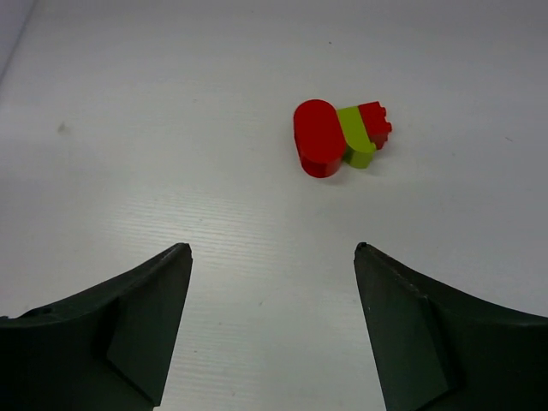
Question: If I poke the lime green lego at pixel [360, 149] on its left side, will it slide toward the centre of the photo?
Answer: no

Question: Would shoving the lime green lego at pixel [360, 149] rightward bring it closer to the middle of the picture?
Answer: no

